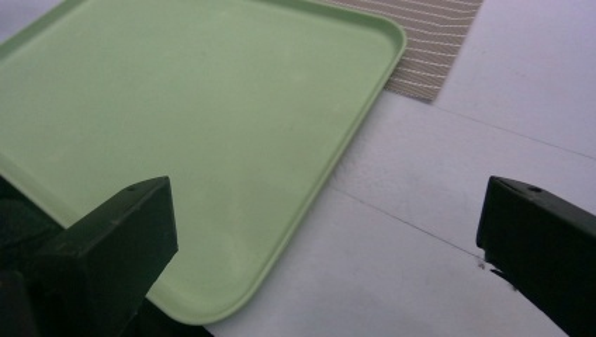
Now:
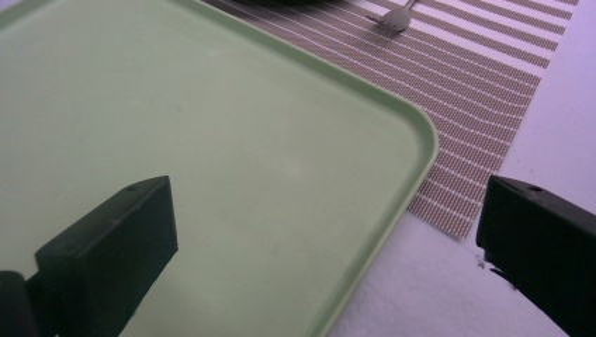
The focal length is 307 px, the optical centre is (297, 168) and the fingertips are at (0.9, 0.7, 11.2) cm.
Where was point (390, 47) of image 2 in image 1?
out of view
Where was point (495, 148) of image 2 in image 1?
[453, 40]
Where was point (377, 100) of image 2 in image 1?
[357, 23]
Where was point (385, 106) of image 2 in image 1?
[364, 25]
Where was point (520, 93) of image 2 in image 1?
[470, 3]
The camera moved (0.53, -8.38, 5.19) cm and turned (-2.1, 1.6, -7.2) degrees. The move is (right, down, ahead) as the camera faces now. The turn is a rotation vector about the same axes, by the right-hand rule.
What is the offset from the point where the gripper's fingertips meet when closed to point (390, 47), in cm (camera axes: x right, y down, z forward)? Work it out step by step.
Same point in image 1: out of view, so can't triangulate
Estimated depth: about 24.7 cm
Right of the camera = (x - centre x) * depth / focal length = (390 - 297) * 24.7 / 307 = 7.5 cm
Down from the camera = (y - centre y) * depth / focal length = (47 - 168) * 24.7 / 307 = -9.7 cm
Offset = (right, down, depth) - fingertips = (7.5, -9.7, 24.7) - (0.9, 0.7, 11.2) = (6.6, -10.4, 13.5) cm
Is that point where the fingertips would close? no
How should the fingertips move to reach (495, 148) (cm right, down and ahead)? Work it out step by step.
Same point in image 1: (453, 40)
Lens distortion: small
With the camera's turn undone = (453, 40) rotated by (2.1, -1.6, 7.2) degrees = (460, 49)
Parallax in y = 49 - 148 = -99 px
Pixels from centre = 49 - 168 = -119 px
Depth = (focal length * move down - pixels from centre * move ahead) / parallax = (307 * (-8.38) - (-119) * 5.19) / (-99) = (-2572.66 - (-617.61)) / (-99) = -1955.05 / (-99) = 19.7 cm
Right of the camera: about 12.9 cm
Down from the camera: about -1.3 cm
Offset = (right, down, depth) - fingertips = (12.9, -1.3, 19.7) - (0.9, 0.7, 11.2) = (12.0, -2.0, 8.5) cm
Is that point where the fingertips would close? no
